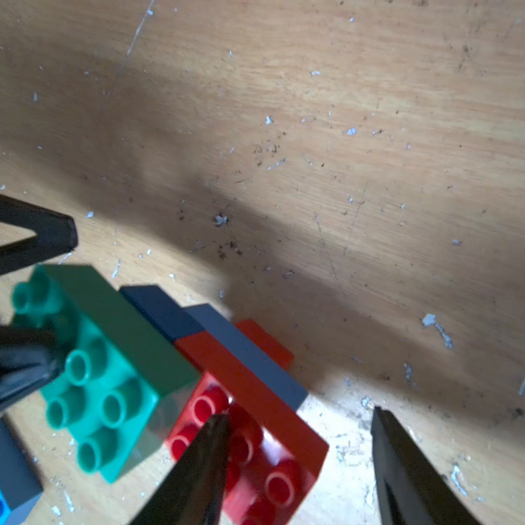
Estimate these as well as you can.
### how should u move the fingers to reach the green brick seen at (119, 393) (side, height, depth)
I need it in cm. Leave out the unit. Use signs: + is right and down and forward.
(-4.7, -2.3, -0.7)

